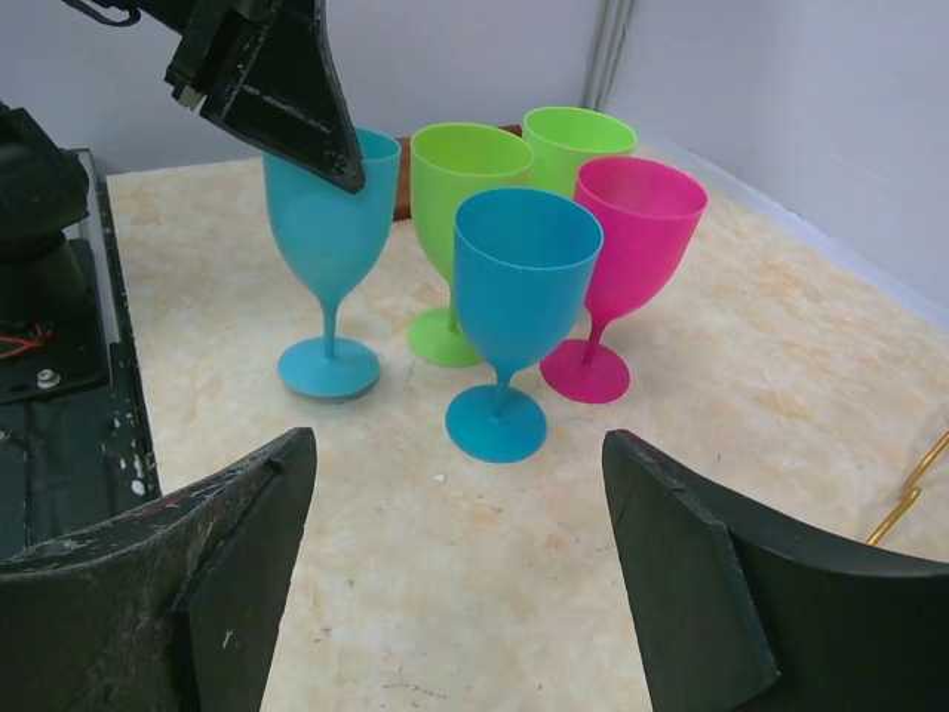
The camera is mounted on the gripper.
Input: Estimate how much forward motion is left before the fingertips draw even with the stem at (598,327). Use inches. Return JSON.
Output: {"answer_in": 8.7}
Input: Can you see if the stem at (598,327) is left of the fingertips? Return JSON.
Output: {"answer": false}
